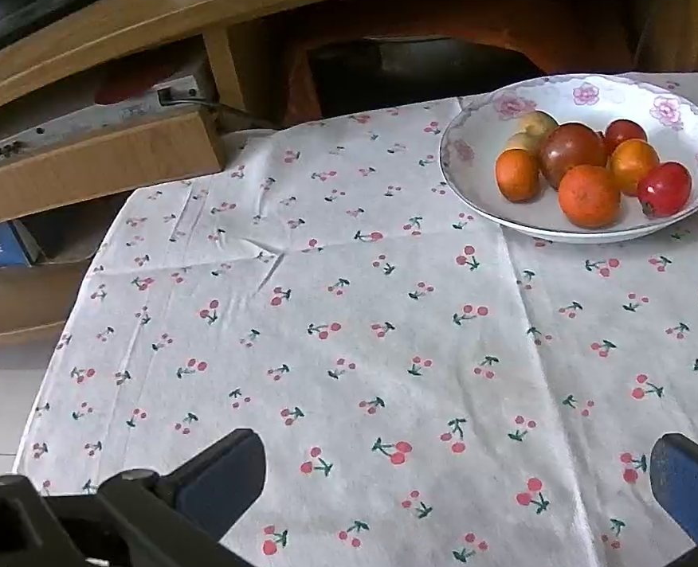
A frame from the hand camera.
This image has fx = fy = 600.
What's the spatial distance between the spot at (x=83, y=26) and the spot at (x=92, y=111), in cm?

8.1

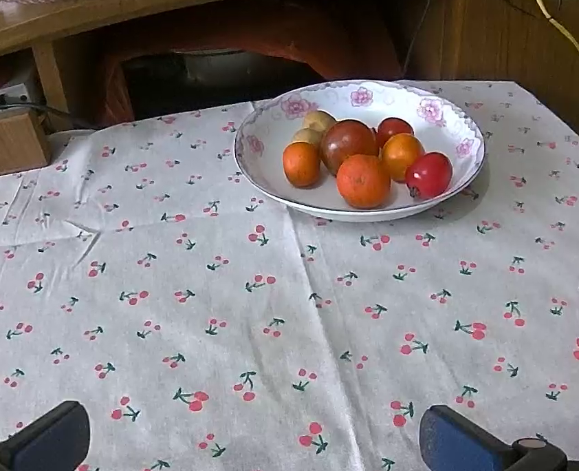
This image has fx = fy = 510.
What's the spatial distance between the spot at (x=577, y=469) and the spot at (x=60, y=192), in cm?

42.0

